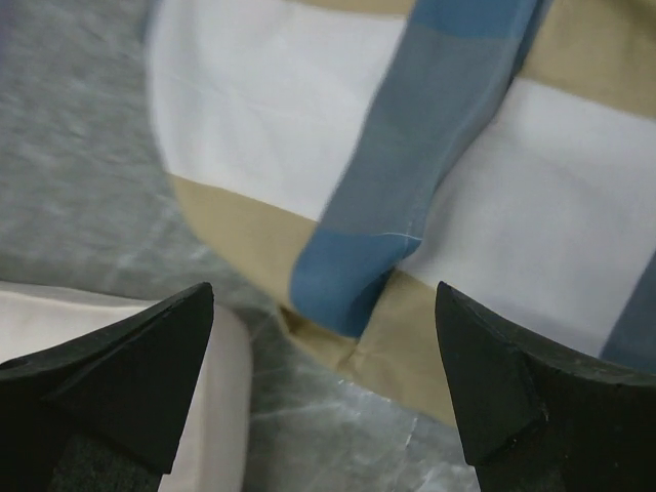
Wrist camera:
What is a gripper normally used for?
It is used for grasping and moving objects.
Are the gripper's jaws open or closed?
Open
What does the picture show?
A gripper with two dark jaws is above a tan, white and blue checked or striped cloth on a grey surface, with a pale cloth-like item at the lower left.
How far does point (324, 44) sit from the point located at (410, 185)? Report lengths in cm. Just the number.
13.0
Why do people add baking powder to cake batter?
It releases gas that makes the cake rise and turn out light.
